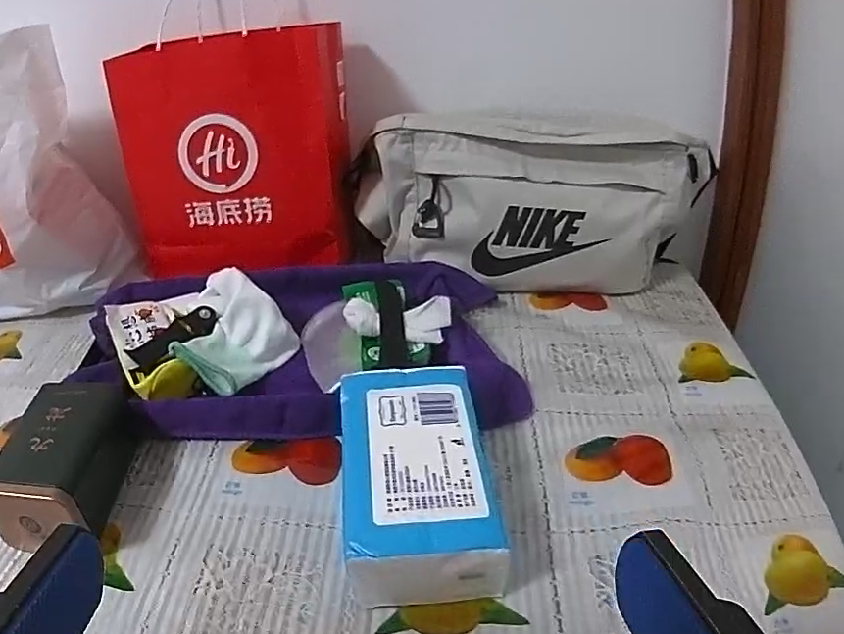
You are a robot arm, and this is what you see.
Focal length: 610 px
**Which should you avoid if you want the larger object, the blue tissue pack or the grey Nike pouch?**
the blue tissue pack

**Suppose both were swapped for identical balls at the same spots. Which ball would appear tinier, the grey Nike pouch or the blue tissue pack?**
the grey Nike pouch

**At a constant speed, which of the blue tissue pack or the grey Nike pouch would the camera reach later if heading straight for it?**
the grey Nike pouch

